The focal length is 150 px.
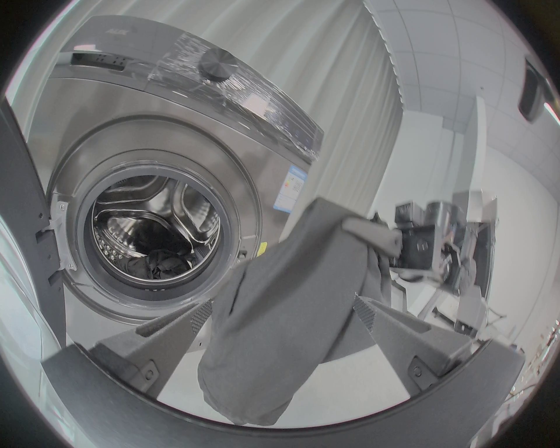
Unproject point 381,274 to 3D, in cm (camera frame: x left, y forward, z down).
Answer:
(-10.6, 13.6, 5.3)

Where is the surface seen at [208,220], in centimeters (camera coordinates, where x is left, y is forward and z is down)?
(29.6, 59.1, -1.6)

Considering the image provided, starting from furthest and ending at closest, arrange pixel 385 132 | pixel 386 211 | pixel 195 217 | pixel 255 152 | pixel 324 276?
pixel 386 211 → pixel 385 132 → pixel 195 217 → pixel 255 152 → pixel 324 276

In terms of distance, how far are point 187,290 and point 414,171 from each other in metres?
2.876

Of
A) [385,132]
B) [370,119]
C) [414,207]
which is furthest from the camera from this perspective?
[385,132]

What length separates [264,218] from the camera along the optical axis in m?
0.351

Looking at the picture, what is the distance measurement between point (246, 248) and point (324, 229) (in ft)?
0.882

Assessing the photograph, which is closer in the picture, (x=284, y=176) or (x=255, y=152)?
(x=255, y=152)

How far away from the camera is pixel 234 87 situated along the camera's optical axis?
0.599 feet

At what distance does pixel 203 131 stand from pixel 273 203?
20.5 centimetres

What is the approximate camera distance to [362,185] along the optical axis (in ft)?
5.401

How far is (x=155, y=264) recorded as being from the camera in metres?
0.404

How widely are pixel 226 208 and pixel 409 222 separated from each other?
29.9 cm

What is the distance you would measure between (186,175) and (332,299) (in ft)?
0.855

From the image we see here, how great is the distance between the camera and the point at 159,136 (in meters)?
0.168

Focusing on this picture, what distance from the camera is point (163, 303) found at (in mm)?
278

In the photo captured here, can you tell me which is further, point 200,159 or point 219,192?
point 219,192

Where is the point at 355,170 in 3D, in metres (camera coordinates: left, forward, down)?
(-0.760, 1.382, -0.538)

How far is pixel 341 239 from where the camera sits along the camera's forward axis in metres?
0.132

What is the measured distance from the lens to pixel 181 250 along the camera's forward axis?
54.6cm

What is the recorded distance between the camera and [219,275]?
34.8 centimetres

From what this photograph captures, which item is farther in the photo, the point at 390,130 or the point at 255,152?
the point at 390,130

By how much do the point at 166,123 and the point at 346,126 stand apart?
124.4 cm
